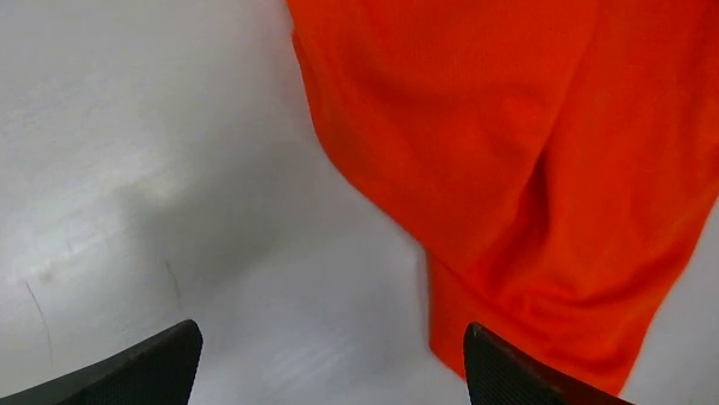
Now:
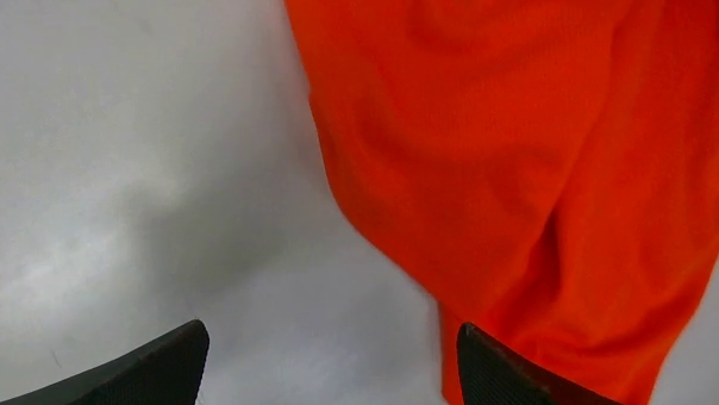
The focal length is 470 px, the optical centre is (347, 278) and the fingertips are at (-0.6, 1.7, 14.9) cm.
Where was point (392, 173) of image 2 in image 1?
[380, 116]
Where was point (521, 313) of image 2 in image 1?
[510, 262]
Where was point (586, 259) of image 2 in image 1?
[576, 207]
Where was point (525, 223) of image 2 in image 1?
[514, 165]
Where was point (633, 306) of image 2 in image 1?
[624, 260]
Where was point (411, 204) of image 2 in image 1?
[400, 149]
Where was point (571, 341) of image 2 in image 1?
[560, 292]
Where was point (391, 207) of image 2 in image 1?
[379, 153]
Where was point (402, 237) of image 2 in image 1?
[392, 184]
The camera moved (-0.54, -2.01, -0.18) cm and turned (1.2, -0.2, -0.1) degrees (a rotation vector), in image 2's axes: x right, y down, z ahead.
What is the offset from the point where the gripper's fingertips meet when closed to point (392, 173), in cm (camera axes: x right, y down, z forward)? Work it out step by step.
Same point in image 1: (380, 116)
Lens distortion: small
With the camera's turn undone = (380, 116) rotated by (-1.2, 0.2, 0.1) degrees = (382, 127)
Shift in y = 127 - 173 = -46 px
Pixels from centre = 127 - 278 = -151 px
Depth = (focal length × move down - pixels from centre × move ahead) / shift = (470 × (-2.01) - (-151) × (-0.18)) / (-46) = (-944.7 - 27.18) / (-46) = -971.88 / (-46) = 21.1 cm
Right of the camera = (x - centre x) × depth / focal length = (392 - 347) × 21.1 / 470 = 2.0 cm
Down from the camera = (y - centre y) × depth / focal length = (173 - 278) × 21.1 / 470 = -4.7 cm
From the fingertips = (right, down, depth) - fingertips = (2.0, -4.7, 21.1) - (-0.6, 1.7, 14.9) = (2.6, -6.4, 6.2) cm
Between the fingers? no
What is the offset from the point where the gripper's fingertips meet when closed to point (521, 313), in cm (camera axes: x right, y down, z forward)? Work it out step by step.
Same point in image 1: (510, 262)
Lens distortion: small
With the camera's turn undone = (510, 262) rotated by (-1.2, 0.2, 0.1) degrees = (512, 272)
Shift in y = 272 - 313 = -41 px
Pixels from centre = 272 - 278 = -6 px
Depth = (focal length × move down - pixels from centre × move ahead) / shift = (470 × (-2.01) - (-6) × (-0.18)) / (-41) = (-944.7 - 1.08) / (-41) = -945.78 / (-41) = 23.1 cm
Right of the camera = (x - centre x) × depth / focal length = (521 - 347) × 23.1 / 470 = 8.6 cm
Down from the camera = (y - centre y) × depth / focal length = (313 - 278) × 23.1 / 470 = 1.7 cm
From the fingertips = (right, down, depth) - fingertips = (8.6, 1.7, 23.1) - (-0.6, 1.7, 14.9) = (9.2, 0.0, 8.2) cm
Between the fingers? no
